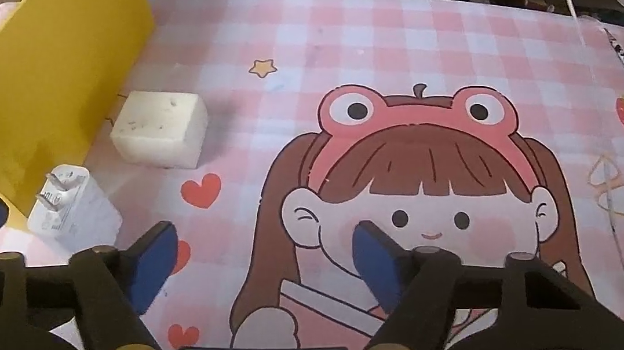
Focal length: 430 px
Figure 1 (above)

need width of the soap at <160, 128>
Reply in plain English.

Roughly 0.059 metres.

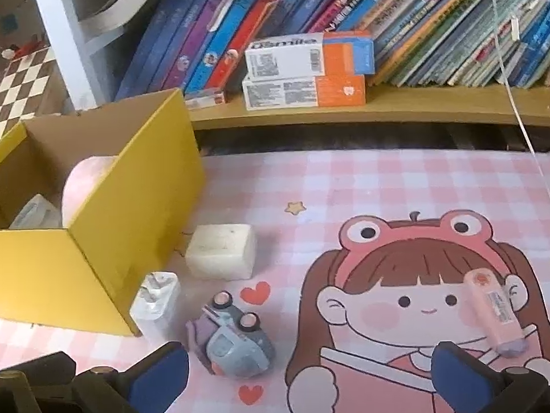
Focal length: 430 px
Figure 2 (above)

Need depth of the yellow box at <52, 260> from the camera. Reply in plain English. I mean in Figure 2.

Somewhere near 0.262 metres.

